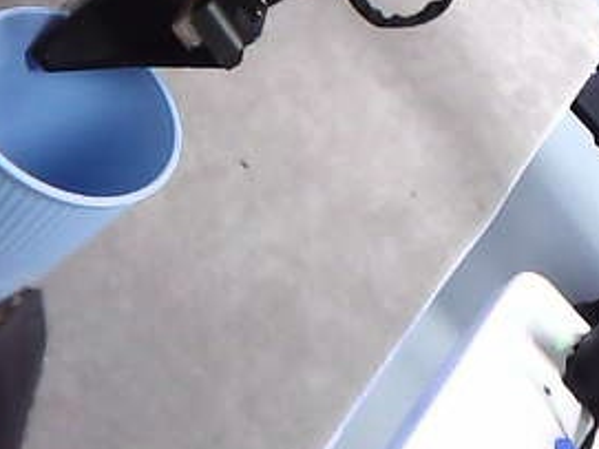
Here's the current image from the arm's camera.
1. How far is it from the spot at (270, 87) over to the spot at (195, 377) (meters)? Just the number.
0.197
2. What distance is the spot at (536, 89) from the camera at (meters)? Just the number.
0.772
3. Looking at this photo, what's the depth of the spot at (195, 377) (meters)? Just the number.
0.465
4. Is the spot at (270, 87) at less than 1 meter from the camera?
Yes
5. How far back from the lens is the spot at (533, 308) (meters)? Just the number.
0.631
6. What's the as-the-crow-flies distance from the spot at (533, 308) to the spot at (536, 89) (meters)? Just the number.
0.216
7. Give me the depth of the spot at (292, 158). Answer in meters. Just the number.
0.571
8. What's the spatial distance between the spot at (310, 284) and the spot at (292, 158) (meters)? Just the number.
0.080
